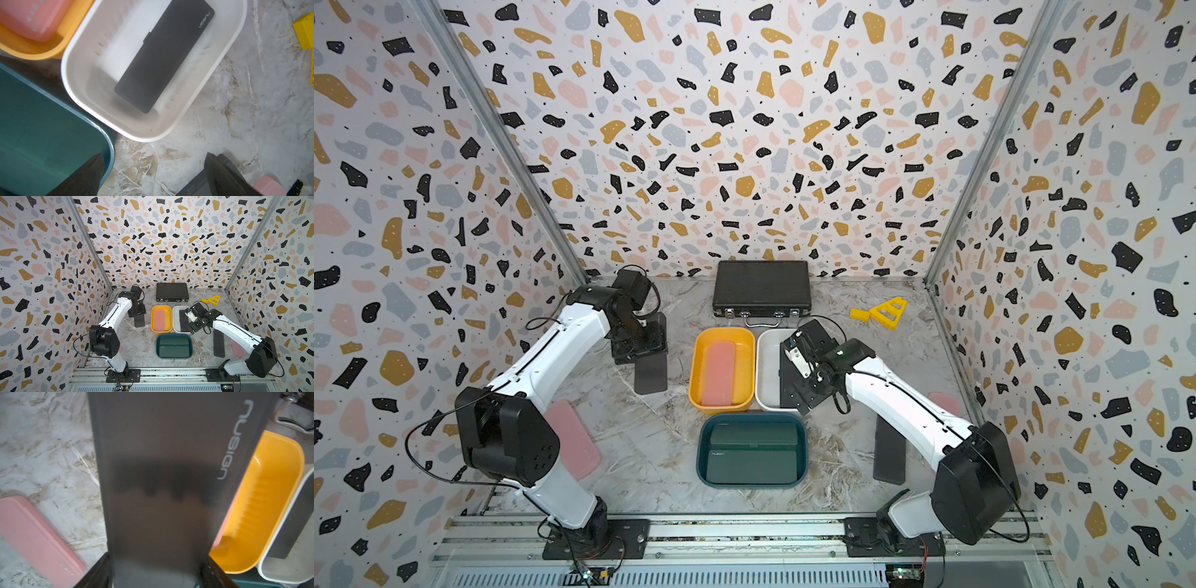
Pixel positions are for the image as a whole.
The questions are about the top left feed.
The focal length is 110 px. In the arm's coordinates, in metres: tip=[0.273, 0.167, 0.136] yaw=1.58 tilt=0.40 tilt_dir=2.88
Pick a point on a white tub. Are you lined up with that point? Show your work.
White tub: pixel (178, 119)
Going straight down, the gripper lands at: (149, 127)
Gap right in the picture: about 0.040 m
Gap up in the picture: about 0.018 m
Picture right, in the arm's axes = (cos(yaw), sin(yaw)) = (cos(1.58), sin(1.58)) = (-0.009, 1.000)
Picture up, in the arm's axes = (-sin(yaw), cos(yaw)) = (-1.000, -0.009)
Move = gap right * picture right + gap up * picture up = 0.040 * (-0.009, 1.000) + 0.018 * (-1.000, -0.009) = (-0.018, 0.040) m
Target = tip + move = (0.273, 0.167) + (-0.018, 0.040) = (0.255, 0.207) m
Length of the move = sqrt((-0.018)^2 + 0.040^2) = 0.044 m
Lined up (within 0.02 m)? 0.044 >= 0.02, so no
